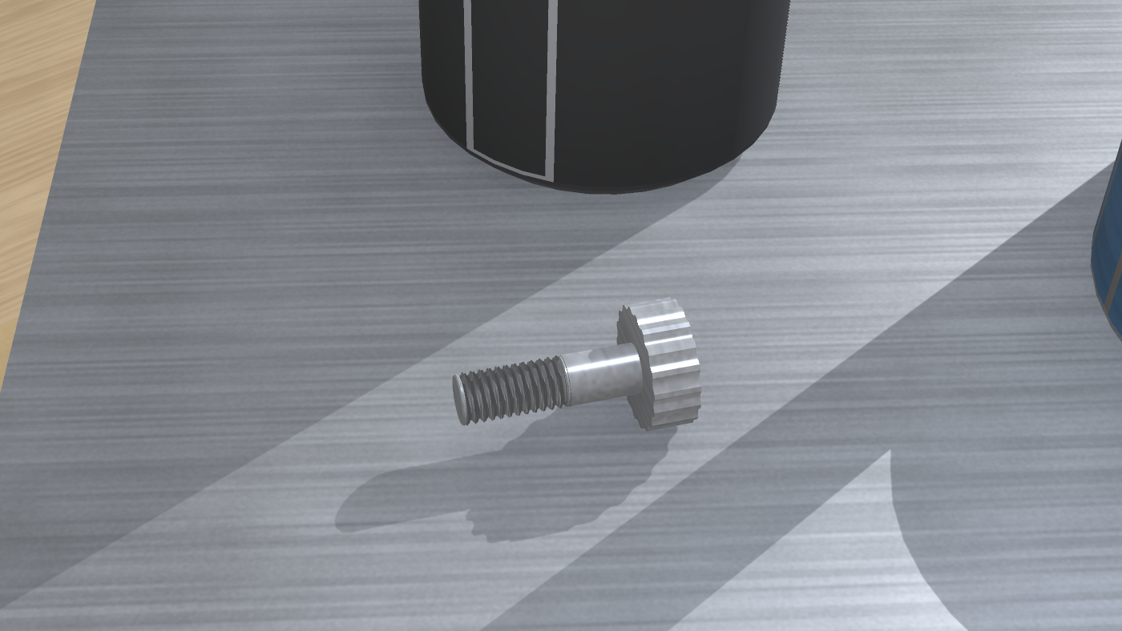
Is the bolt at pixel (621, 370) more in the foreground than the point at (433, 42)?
yes
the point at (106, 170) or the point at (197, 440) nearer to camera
the point at (197, 440)
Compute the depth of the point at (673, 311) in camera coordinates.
25.4 cm
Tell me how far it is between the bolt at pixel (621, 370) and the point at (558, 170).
5.4 cm
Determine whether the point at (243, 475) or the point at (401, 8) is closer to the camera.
the point at (243, 475)
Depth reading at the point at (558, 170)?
29.6 cm
